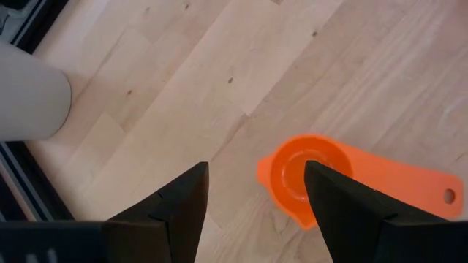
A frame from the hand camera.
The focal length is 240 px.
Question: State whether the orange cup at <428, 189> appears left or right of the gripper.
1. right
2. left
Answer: 1

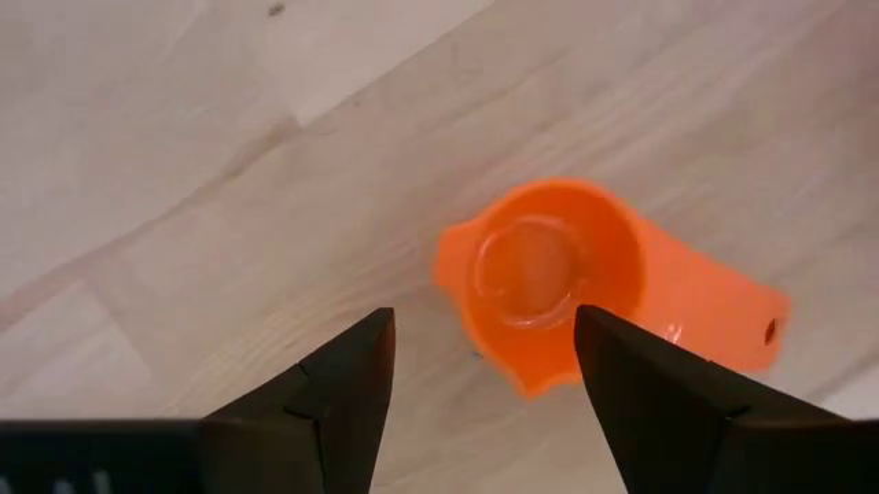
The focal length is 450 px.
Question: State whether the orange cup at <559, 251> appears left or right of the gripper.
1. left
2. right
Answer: 2

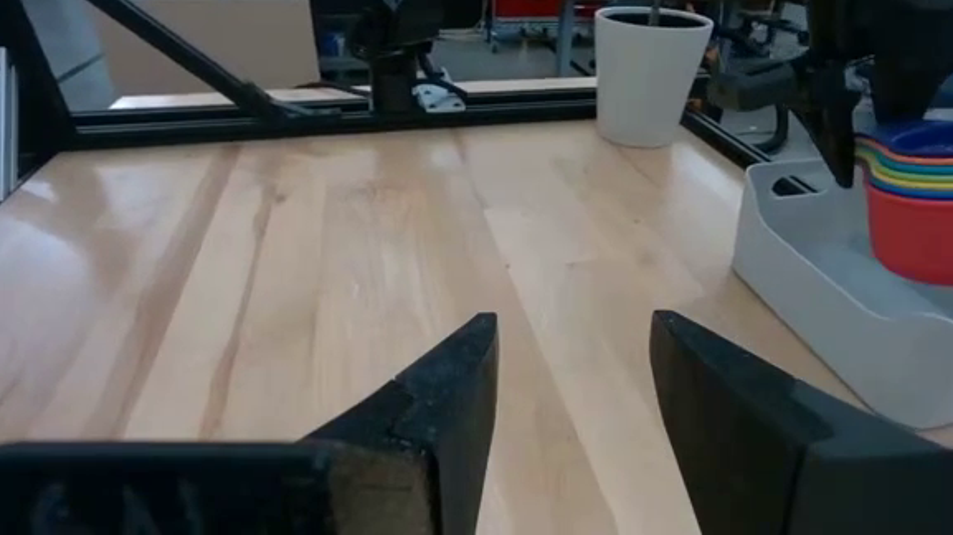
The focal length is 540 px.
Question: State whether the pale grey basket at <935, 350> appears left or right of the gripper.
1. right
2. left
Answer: 1

